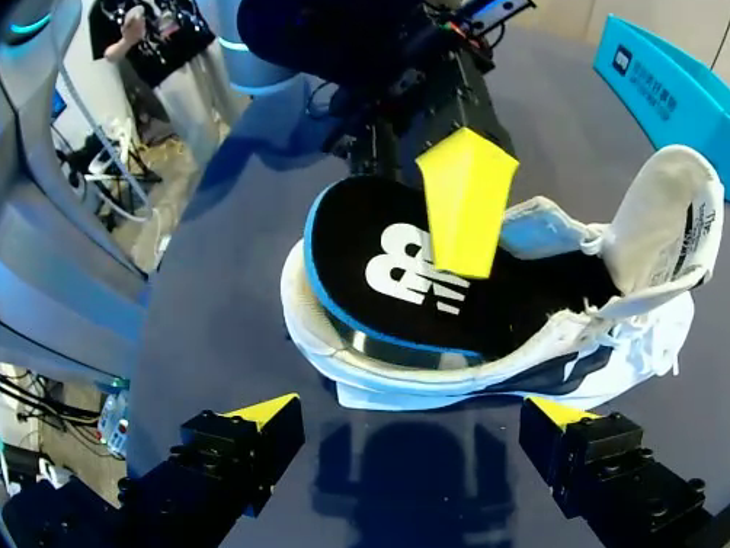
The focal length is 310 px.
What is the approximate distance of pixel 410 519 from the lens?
15.4 cm

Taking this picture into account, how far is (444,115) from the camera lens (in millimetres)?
87

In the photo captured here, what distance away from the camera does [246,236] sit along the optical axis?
11.31 inches

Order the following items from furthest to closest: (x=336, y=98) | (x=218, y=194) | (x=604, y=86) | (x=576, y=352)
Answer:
(x=604, y=86) > (x=218, y=194) > (x=336, y=98) > (x=576, y=352)

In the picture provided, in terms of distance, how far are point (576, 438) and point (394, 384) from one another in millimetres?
82

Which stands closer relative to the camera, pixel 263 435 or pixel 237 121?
pixel 263 435

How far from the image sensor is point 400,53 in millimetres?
101

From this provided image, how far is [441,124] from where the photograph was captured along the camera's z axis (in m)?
0.086

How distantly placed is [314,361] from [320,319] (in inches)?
0.99

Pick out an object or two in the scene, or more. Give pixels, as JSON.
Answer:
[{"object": "insole", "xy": [393, 274]}]

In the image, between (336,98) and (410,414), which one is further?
(410,414)

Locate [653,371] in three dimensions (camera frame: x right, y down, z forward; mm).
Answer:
(187, 63, 126)

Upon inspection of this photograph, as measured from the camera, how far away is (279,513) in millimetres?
168

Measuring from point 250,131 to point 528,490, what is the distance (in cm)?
50.2

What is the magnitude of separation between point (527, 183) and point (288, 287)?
258mm

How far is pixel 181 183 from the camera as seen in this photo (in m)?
1.646

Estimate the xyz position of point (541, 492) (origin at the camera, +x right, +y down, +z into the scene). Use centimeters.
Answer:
(11.5, 15.0, 14.3)

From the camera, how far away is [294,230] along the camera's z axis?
279 millimetres
